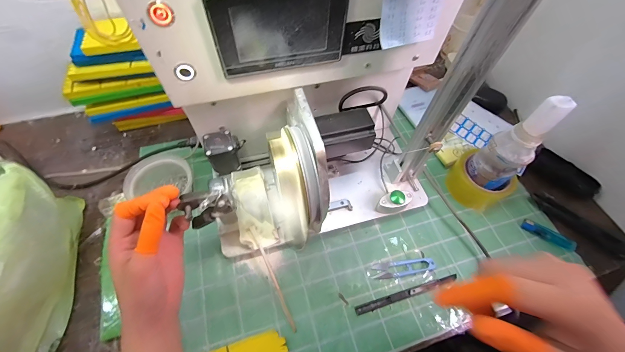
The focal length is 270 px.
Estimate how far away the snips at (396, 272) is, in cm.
42.0
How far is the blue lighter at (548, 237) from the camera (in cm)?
45.5
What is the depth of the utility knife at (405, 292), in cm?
40.3
